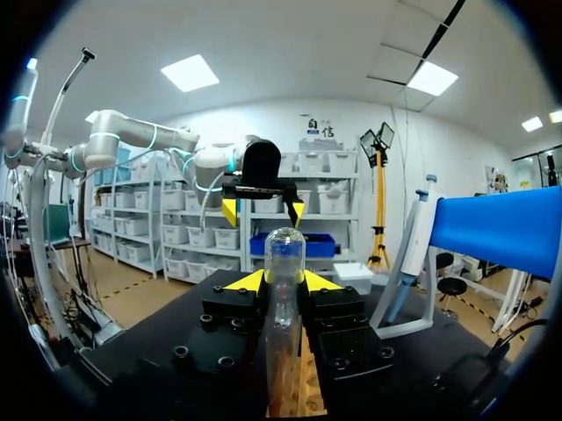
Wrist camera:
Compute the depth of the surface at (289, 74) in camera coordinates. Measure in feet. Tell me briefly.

It's roughly 6 ft from the lens.

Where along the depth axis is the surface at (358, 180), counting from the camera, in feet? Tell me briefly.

Its depth is about 6 ft.

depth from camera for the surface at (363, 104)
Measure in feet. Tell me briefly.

The surface at (363, 104) sits about 7 ft away.

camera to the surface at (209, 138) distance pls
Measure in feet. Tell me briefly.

8 ft.

